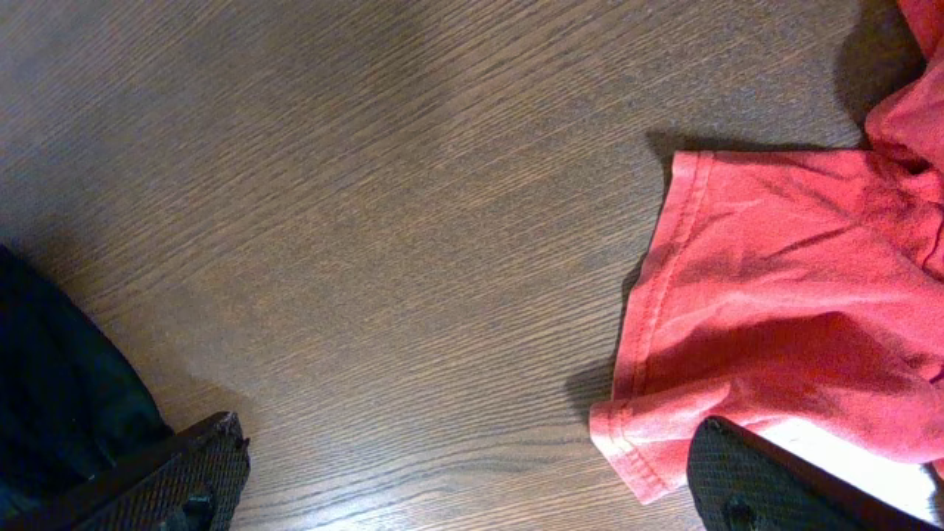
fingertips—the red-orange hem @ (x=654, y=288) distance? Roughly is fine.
6 inches

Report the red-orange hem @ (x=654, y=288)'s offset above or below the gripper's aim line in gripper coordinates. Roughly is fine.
1 inch down

